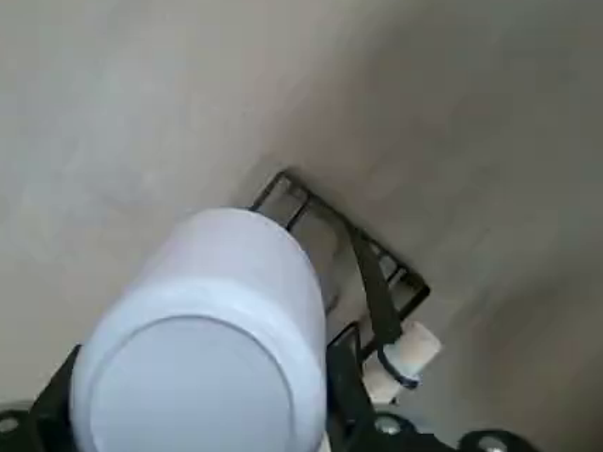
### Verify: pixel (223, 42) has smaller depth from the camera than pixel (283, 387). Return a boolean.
false

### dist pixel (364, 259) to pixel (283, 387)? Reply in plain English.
Best guess: 204 mm.

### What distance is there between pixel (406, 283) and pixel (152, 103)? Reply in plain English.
Estimated: 217 mm.

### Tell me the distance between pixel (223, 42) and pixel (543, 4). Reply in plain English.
204 mm

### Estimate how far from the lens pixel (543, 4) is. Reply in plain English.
352 mm, roughly.

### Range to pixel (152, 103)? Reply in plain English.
I'd say 357 mm.

